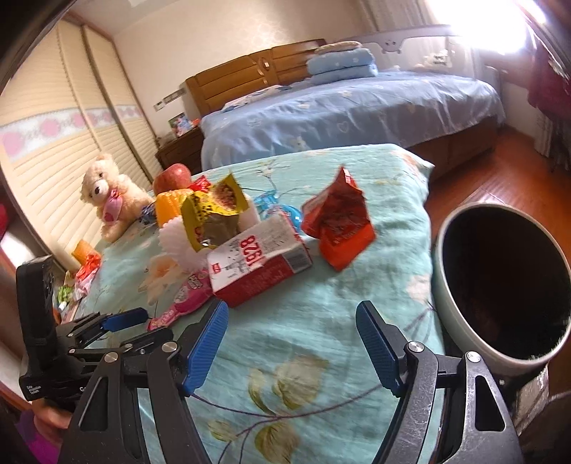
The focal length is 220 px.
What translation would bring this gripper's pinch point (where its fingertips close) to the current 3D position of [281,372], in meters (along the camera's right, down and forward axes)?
(-0.007, 0.049, 0.001)

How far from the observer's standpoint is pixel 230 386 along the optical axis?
5.19 inches

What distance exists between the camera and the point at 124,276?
0.30 m

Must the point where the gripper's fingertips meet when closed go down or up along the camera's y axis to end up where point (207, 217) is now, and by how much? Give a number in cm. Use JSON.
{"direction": "up", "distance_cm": 6.0}

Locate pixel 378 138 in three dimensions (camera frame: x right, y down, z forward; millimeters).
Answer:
(274, -332, 586)

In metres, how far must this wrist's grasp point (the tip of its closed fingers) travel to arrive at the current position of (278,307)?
0.05

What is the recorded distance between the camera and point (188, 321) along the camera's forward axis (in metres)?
0.19

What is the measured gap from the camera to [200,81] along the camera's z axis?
1.72m

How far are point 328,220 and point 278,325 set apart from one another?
0.317 ft

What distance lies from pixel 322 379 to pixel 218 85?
8.500 feet

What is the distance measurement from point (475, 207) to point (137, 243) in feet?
1.82

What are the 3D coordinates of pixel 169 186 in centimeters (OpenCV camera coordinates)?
(-24.0, -11.6, 38.0)

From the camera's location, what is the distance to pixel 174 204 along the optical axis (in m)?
0.23

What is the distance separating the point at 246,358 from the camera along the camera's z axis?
146 mm

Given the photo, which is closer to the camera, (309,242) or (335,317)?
(335,317)

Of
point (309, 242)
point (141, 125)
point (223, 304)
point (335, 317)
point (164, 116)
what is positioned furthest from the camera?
point (164, 116)

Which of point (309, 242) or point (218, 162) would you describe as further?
point (218, 162)

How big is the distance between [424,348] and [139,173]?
6.250 ft

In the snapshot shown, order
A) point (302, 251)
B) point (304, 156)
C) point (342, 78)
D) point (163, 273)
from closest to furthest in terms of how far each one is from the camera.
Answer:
point (302, 251)
point (163, 273)
point (304, 156)
point (342, 78)

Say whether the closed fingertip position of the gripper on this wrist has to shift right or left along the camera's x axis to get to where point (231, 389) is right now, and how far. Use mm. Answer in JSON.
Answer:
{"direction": "left", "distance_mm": 43}

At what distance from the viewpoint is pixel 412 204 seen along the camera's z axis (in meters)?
0.21

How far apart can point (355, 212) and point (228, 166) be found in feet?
1.21

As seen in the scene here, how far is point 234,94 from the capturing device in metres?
1.92

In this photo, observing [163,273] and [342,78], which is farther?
[342,78]

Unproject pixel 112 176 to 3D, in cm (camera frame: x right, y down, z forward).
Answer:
(-43.2, -16.6, 38.5)

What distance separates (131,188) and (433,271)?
617 millimetres

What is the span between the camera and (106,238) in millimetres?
420
